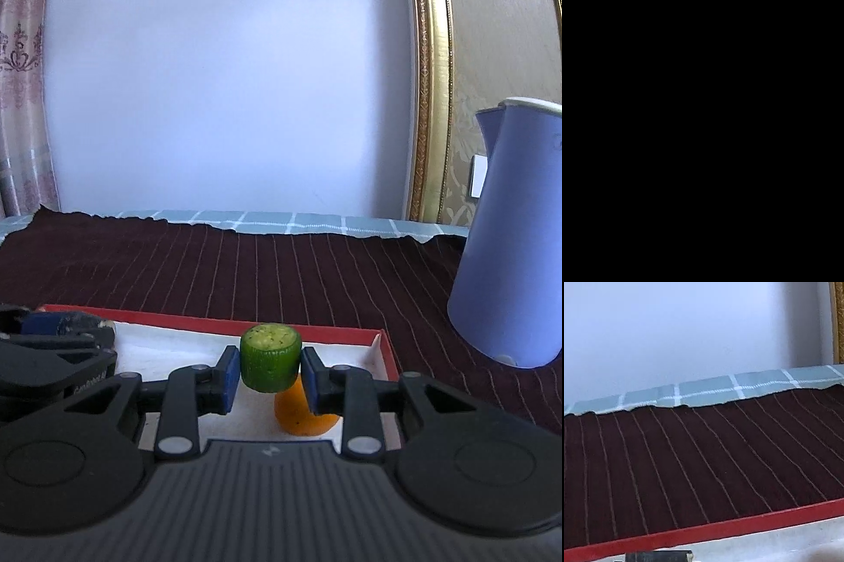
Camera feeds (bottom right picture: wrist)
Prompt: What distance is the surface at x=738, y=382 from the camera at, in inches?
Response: 21in

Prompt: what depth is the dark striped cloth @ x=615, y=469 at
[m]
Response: 0.34m

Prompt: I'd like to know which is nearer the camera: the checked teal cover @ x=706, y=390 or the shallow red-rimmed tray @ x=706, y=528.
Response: The shallow red-rimmed tray

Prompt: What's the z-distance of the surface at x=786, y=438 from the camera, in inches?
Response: 14in

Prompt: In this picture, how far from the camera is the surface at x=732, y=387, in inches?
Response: 20in

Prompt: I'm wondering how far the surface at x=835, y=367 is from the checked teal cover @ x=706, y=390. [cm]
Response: 24cm

